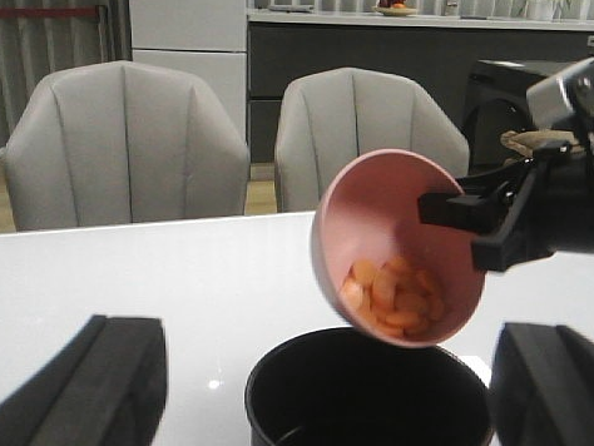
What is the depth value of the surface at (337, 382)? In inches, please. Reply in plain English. The camera is separated from the surface at (337, 382) by 19.7 inches.
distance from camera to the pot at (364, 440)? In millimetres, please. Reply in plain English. Looking through the camera, the pot at (364, 440) is about 493 millimetres away.
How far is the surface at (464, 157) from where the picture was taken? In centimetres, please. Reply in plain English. Measured from the camera, the surface at (464, 157) is 138.2 centimetres away.
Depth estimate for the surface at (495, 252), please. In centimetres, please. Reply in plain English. The surface at (495, 252) is at a depth of 33.9 centimetres.
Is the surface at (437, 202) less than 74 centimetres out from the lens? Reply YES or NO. YES
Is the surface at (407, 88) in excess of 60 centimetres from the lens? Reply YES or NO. YES
